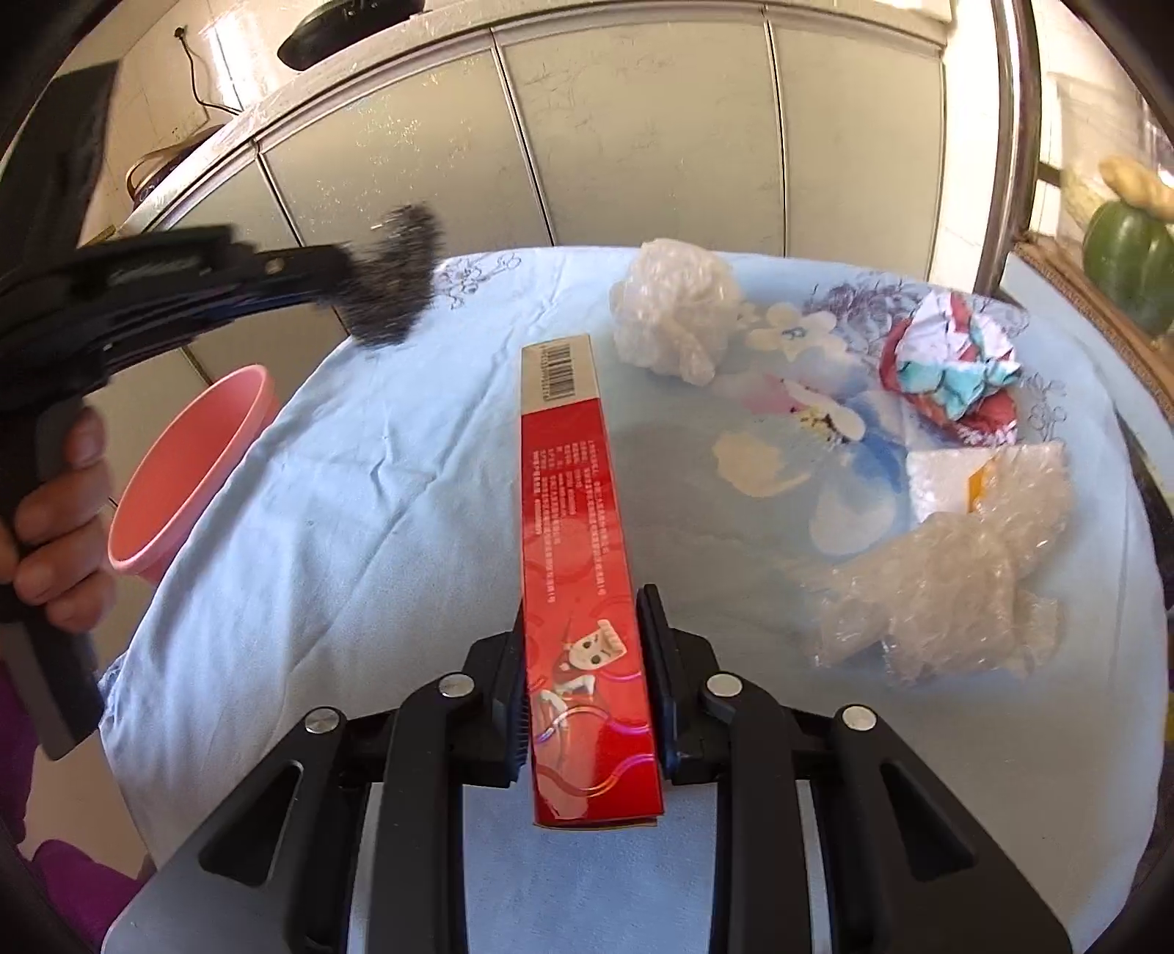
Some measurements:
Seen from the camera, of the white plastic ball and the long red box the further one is the white plastic ball.
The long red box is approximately 23mm in width.
